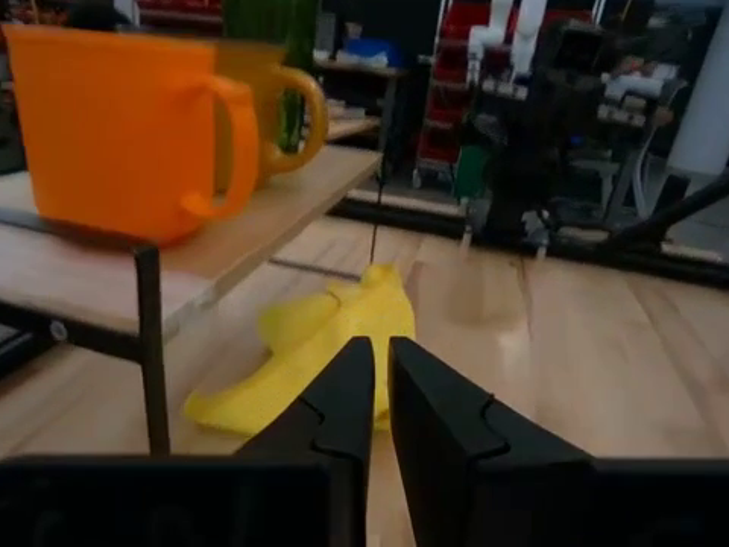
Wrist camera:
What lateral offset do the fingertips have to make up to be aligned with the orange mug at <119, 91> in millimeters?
98 left
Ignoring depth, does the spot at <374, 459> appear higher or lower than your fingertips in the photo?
Lower.
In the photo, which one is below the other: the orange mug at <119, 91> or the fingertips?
The fingertips.
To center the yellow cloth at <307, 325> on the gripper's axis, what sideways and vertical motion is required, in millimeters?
41 left, 120 down
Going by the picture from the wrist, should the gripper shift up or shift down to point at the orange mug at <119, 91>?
up
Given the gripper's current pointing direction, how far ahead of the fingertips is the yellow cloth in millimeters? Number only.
273
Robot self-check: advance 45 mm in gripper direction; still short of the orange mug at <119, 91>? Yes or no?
Yes.
